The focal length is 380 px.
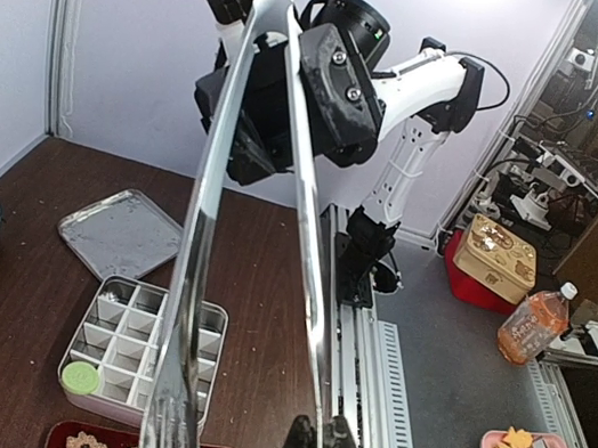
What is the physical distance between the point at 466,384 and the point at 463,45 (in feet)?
2.16

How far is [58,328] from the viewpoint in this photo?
17.78 inches

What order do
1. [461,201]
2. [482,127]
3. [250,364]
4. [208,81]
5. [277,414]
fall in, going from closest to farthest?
[208,81] → [277,414] → [250,364] → [482,127] → [461,201]

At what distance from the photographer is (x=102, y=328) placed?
1.396ft

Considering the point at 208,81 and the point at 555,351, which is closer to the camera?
the point at 208,81

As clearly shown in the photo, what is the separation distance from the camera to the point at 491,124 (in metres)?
0.77

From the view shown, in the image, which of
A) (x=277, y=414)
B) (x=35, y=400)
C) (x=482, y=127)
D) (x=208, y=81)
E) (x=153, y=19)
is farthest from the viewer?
(x=482, y=127)

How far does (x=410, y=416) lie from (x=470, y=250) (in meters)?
0.38

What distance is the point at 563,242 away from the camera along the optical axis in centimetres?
265.7

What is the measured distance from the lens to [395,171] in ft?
1.98

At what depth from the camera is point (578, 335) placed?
81.5 cm

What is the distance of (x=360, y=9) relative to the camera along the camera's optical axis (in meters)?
0.26

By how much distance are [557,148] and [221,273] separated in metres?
0.71

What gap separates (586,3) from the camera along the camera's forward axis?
1.799ft

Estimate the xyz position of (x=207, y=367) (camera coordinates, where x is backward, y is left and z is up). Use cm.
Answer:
(-44.6, 11.5, -17.7)

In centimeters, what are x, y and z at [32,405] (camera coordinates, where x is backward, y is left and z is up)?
(-35.7, 32.9, -21.7)

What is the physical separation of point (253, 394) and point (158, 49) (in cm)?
68.6

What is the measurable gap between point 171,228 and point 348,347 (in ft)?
1.23

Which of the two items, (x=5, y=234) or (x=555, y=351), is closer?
(x=5, y=234)

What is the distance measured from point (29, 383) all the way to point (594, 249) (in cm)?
330.7

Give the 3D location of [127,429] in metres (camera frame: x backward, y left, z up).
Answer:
(-0.385, 0.209, -0.243)

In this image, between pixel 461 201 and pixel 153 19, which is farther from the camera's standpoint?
pixel 461 201

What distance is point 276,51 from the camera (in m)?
0.20
